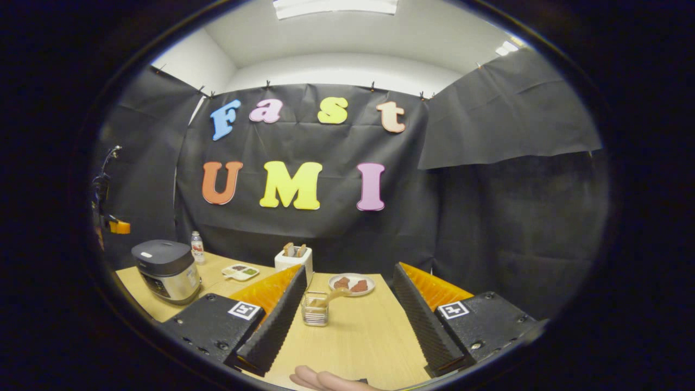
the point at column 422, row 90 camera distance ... 1.008m.
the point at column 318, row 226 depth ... 0.906m.
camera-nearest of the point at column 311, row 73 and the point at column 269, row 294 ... The point at column 269, row 294.
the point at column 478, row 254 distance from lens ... 0.584m.
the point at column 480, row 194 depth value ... 0.620m.
